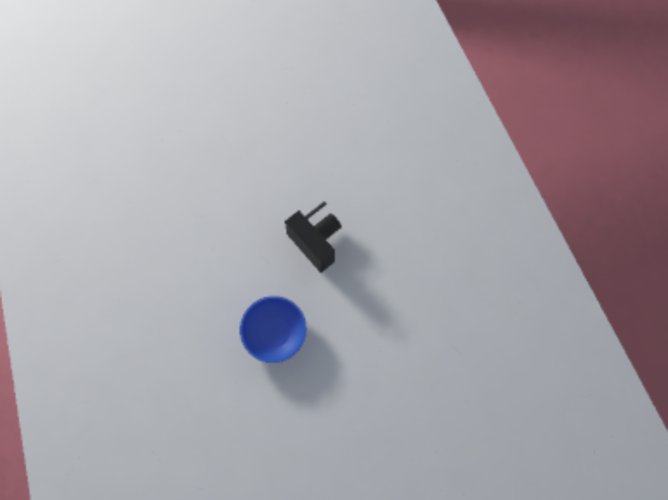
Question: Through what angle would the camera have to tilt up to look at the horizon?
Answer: About 71 deg

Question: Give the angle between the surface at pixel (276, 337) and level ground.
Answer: About 2 deg

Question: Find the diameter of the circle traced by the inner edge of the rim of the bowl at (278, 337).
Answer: About 113 millimetres

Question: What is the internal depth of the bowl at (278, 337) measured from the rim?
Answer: About 36 millimetres

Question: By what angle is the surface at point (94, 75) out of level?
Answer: About 0 deg

